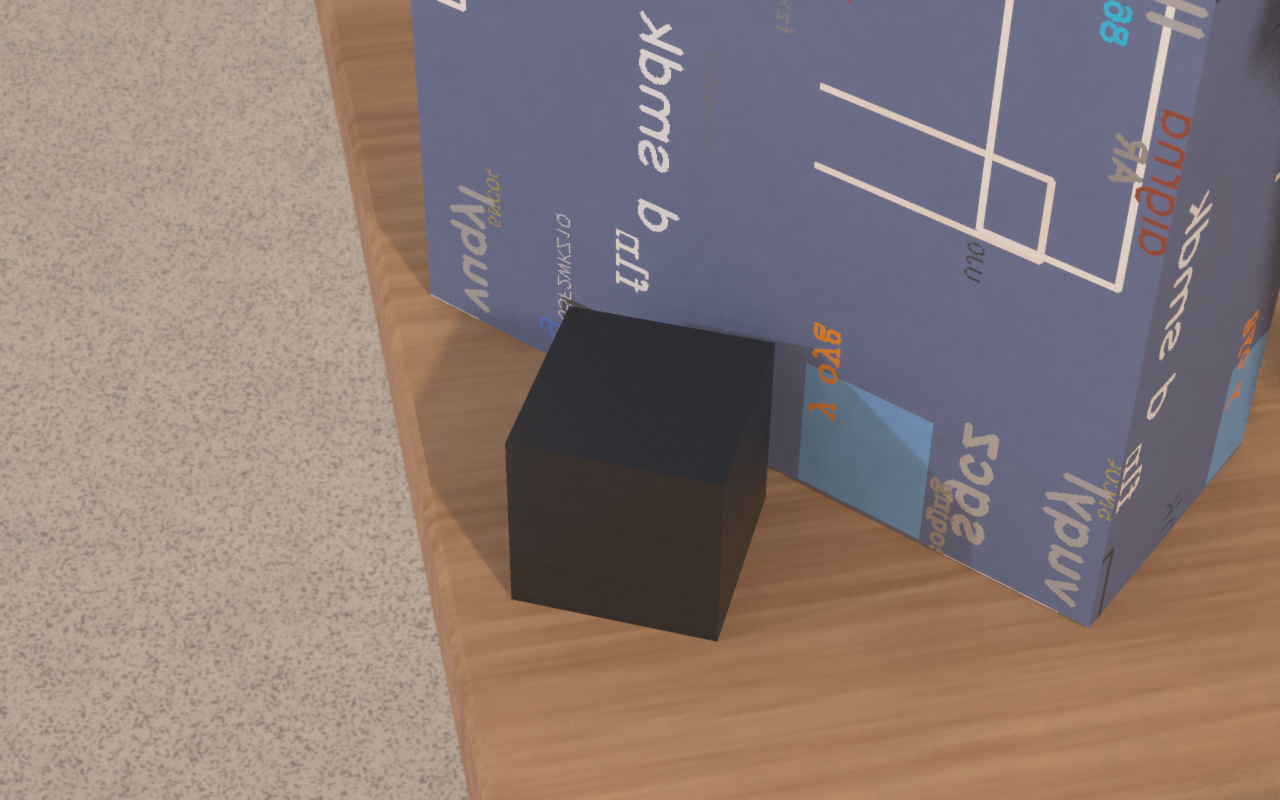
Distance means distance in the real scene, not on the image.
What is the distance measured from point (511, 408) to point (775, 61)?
0.345 ft

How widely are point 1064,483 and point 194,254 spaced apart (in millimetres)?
1625

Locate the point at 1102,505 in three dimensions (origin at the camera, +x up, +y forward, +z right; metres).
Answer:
(-0.018, 0.396, 0.080)

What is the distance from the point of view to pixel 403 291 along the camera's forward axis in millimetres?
487

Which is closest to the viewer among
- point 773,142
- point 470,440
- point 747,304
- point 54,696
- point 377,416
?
point 773,142

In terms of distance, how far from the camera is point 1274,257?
16.28 inches

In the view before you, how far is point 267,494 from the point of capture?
1732 millimetres

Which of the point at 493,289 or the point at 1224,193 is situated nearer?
the point at 1224,193

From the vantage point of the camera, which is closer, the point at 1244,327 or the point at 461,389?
the point at 1244,327

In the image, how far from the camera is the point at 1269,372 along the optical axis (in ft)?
1.542

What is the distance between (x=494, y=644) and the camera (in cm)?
41.2

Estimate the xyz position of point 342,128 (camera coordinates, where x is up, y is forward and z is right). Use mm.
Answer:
(67, 563, -73)

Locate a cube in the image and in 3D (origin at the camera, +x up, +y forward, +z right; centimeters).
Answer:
[639, 471], at (-1.2, 39.0, 0.0)

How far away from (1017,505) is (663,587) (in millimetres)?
65

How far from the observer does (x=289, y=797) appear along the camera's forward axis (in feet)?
4.973

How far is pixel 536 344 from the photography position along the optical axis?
0.472m

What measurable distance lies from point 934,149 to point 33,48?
6.376ft

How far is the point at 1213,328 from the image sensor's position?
40.0cm
